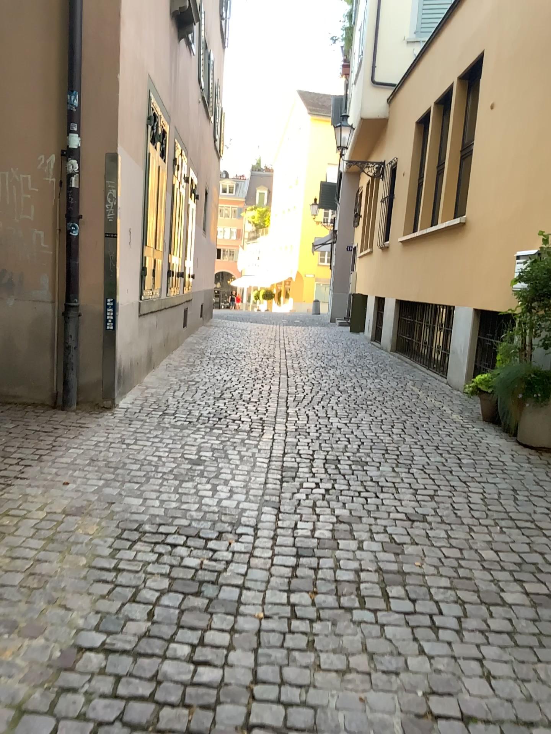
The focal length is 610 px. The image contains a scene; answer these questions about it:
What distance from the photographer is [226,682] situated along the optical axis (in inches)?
73.4

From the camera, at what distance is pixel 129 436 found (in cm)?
434

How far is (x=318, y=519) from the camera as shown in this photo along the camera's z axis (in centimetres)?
318

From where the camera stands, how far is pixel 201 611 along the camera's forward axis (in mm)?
2244

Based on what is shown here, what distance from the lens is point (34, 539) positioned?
2.69 metres

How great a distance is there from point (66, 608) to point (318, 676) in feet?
3.03

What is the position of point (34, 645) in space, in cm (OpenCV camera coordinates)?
(-77, 92, 196)

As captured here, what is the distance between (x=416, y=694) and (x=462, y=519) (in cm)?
154

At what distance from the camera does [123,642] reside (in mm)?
2002

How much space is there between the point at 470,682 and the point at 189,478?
206cm

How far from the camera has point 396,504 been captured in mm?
3422

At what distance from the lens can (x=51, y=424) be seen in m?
4.46

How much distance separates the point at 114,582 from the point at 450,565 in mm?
1444

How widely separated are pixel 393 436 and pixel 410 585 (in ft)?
7.77

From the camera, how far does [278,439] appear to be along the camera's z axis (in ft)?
15.1

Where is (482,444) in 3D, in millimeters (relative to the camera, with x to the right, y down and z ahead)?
(1627, 670, 4797)

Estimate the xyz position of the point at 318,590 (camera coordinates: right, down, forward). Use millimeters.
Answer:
(176, 926, 2445)
